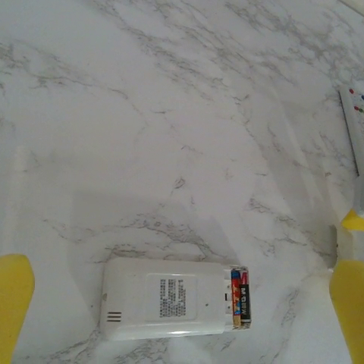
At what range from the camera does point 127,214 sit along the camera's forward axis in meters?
0.235

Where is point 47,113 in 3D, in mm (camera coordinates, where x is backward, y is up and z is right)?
(-227, 53, -104)

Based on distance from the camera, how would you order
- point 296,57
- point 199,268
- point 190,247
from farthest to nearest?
point 296,57 → point 190,247 → point 199,268

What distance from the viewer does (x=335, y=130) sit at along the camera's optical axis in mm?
429

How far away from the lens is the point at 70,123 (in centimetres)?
23.4

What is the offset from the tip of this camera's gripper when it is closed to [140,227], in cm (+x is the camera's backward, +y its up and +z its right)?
(-14.2, -0.7, -3.4)

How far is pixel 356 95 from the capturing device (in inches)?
18.18

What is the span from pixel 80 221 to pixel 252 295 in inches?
6.54

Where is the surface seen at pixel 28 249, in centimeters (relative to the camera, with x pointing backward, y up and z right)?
(-19.3, -4.5, -10.1)

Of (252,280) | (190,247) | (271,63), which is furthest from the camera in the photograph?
(271,63)

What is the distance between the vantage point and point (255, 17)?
1.366ft

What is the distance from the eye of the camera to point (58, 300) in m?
0.193

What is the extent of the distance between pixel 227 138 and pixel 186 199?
0.297 ft

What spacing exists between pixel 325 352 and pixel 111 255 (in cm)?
23.7

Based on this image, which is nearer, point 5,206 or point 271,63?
point 5,206

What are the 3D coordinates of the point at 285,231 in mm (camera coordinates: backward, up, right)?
(-315, -53, 110)

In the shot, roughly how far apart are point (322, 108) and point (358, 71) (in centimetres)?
18.3

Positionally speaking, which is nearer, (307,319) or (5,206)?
(5,206)

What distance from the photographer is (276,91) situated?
38.6cm

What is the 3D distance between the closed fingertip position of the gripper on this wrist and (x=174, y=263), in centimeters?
13.4

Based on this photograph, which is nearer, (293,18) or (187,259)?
(187,259)

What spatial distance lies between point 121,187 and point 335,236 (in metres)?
0.267

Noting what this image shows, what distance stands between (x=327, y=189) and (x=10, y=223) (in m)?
0.348

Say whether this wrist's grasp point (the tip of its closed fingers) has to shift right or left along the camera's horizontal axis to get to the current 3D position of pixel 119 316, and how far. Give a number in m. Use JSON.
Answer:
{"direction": "left", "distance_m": 0.041}

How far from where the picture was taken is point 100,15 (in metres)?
0.282

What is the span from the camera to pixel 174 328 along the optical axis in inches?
8.17

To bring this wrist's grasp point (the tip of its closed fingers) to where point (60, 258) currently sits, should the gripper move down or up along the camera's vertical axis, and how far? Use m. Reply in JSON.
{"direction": "down", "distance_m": 0.023}
